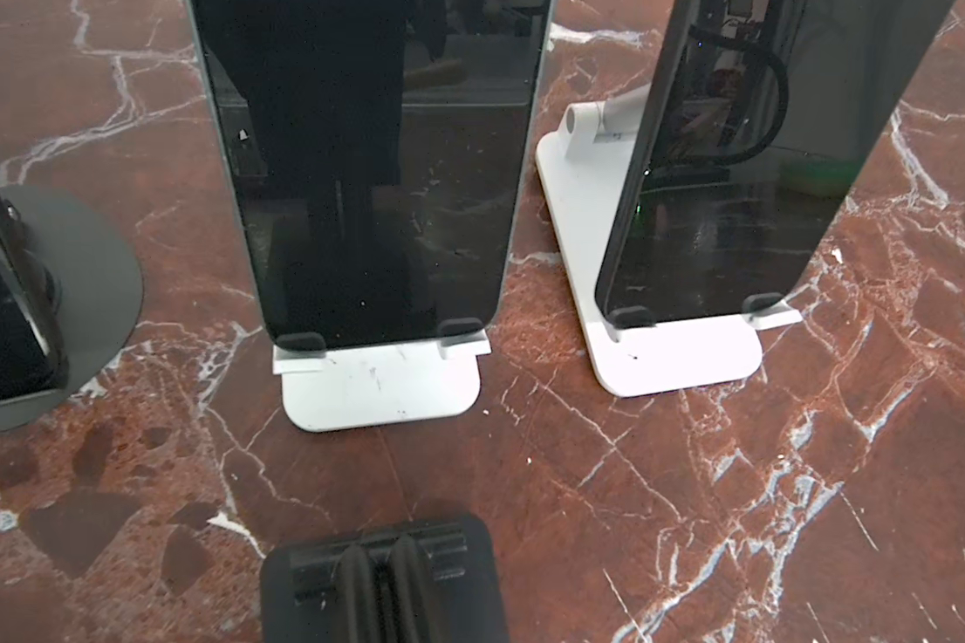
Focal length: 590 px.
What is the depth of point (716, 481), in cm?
21.0
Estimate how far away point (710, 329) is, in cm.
22.0
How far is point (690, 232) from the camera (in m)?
0.171
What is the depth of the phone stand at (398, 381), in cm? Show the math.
Real size ≈ 6.6 cm
Endpoints: (283, 390), (479, 375)
Size in pixels = sqrt((479 - 283)^2 + (390 - 375)^2) = 197 px
Depth = focal length * real size / size in pixels = 590 * 6.6 / 197 = 19.8 cm
